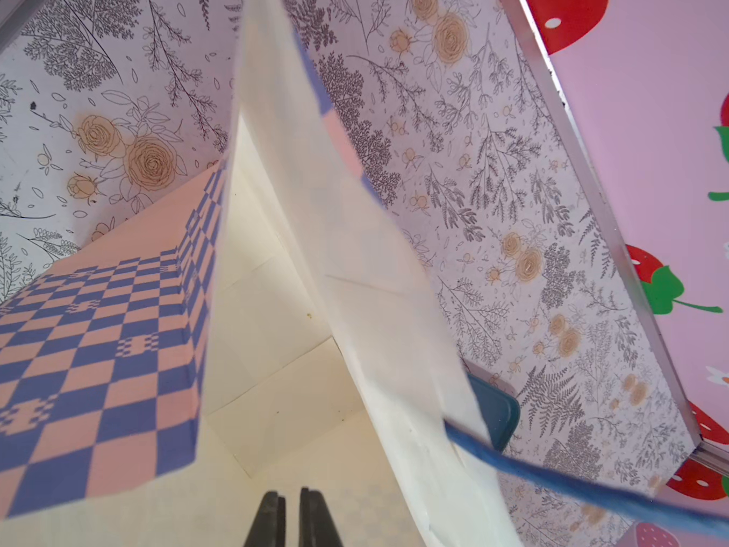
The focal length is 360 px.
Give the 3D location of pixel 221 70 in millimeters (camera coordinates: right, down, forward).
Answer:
(-117, -154, 286)

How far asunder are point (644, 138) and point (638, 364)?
1.100ft

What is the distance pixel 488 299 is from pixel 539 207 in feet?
0.38

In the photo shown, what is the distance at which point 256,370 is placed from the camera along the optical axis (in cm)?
34.1

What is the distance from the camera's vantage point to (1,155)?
0.736 ft

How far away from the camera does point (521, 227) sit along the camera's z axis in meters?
0.47

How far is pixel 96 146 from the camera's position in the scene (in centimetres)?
25.2

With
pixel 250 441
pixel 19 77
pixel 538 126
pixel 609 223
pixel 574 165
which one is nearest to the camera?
pixel 19 77

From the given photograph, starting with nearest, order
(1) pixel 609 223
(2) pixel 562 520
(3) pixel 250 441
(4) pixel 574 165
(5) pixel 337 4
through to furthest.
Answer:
(5) pixel 337 4 < (3) pixel 250 441 < (4) pixel 574 165 < (1) pixel 609 223 < (2) pixel 562 520

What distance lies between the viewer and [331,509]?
0.29 m

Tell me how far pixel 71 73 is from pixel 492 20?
0.38 metres

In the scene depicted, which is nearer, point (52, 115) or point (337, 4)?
point (52, 115)

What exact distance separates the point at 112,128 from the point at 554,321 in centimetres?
53.9

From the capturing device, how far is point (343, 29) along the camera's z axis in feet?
1.07

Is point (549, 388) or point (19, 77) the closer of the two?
point (19, 77)

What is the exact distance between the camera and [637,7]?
0.38 m

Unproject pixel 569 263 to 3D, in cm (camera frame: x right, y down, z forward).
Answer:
(25.1, -0.9, 51.5)

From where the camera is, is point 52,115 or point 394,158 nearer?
point 52,115

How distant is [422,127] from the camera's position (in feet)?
1.25

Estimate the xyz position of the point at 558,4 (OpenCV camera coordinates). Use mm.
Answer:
(180, -241, 408)

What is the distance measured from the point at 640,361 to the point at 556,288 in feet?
0.75

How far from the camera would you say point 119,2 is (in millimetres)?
247

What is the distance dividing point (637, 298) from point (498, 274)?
0.905 ft
